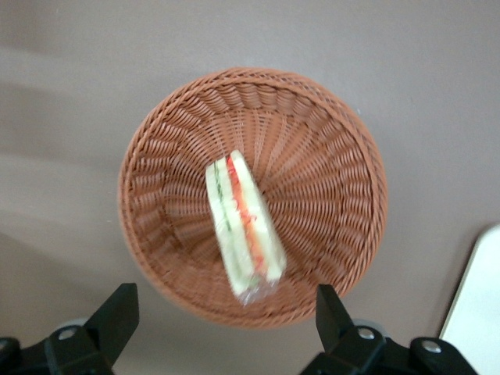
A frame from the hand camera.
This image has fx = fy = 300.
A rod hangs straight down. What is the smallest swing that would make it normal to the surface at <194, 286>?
54°.

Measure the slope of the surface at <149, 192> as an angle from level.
58°.

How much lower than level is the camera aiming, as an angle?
79°.

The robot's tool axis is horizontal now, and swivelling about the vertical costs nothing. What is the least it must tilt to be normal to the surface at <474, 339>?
90°.

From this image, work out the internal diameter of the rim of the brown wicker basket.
10.8 in.

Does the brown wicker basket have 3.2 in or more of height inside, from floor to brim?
Nope.

